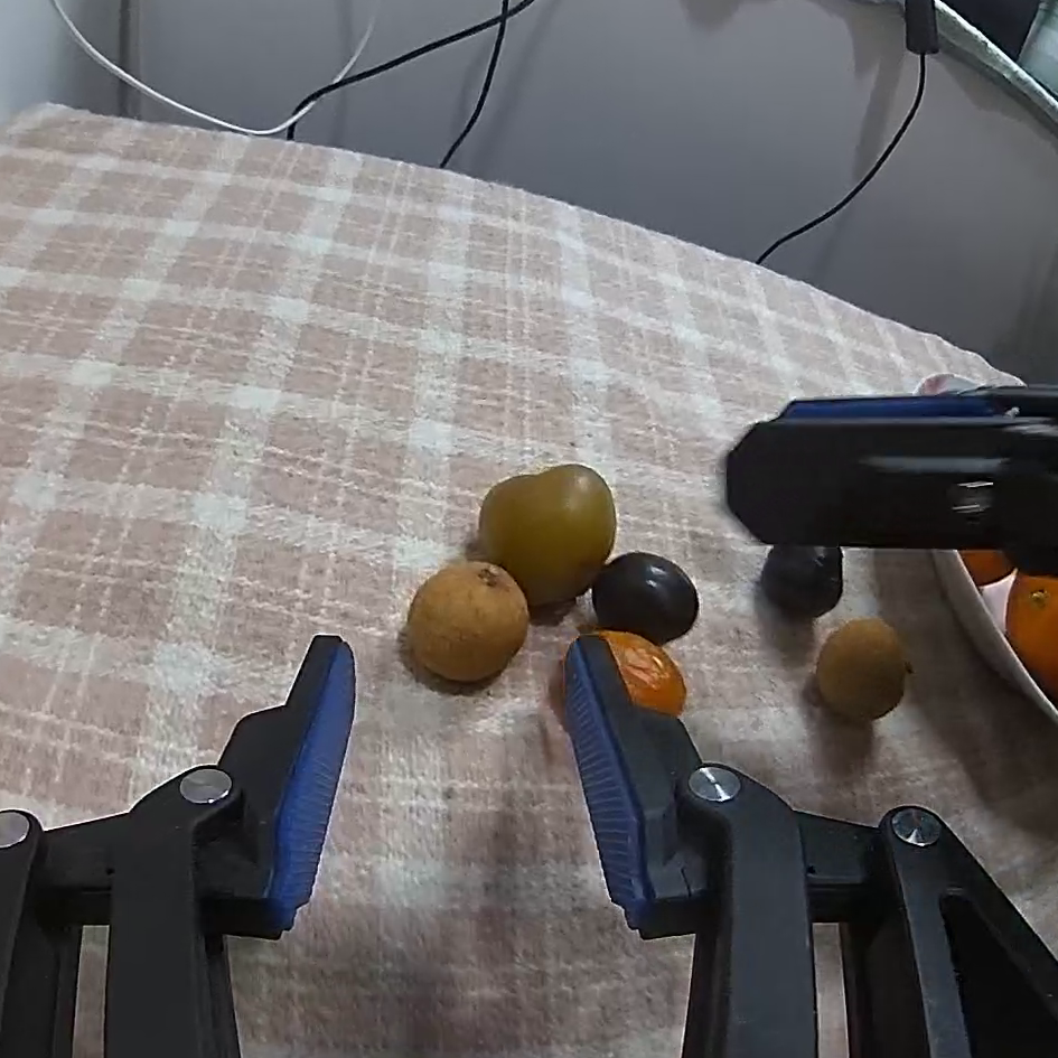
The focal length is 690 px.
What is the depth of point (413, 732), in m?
0.134
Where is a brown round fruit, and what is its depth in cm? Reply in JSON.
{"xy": [469, 625], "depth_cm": 13.5}
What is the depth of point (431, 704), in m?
0.139
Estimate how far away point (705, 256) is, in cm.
30.5
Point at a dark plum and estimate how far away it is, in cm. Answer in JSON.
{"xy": [648, 597], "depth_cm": 14.9}
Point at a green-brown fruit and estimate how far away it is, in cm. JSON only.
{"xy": [548, 530], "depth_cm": 14.9}
